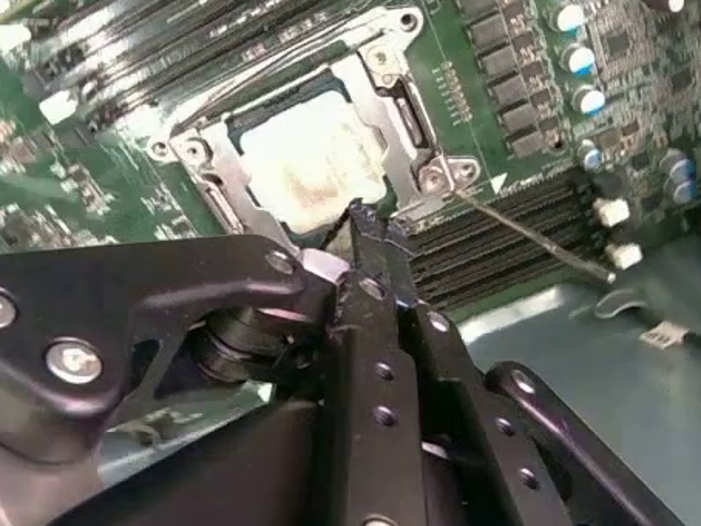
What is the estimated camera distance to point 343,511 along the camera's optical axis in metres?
0.063

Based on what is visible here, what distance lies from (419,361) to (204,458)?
53mm

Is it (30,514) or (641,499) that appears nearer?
(30,514)

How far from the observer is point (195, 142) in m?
0.206

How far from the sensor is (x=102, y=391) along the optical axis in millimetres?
67

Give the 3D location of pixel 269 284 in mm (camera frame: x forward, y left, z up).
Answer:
(105, 14, -4)

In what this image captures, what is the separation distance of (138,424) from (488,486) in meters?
0.234

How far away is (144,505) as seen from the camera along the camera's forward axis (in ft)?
0.197

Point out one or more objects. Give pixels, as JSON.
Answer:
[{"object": "thin wire lever", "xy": [528, 233]}]

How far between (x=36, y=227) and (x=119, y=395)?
0.186 m

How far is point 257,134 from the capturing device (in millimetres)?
204

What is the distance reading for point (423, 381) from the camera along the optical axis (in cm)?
10.8

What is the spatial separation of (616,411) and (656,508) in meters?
0.108

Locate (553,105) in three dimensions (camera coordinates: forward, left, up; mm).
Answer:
(211, -68, 53)

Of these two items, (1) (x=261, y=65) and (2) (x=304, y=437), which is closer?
(2) (x=304, y=437)

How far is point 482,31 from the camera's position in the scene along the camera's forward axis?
0.631 feet

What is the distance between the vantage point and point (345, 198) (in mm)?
218
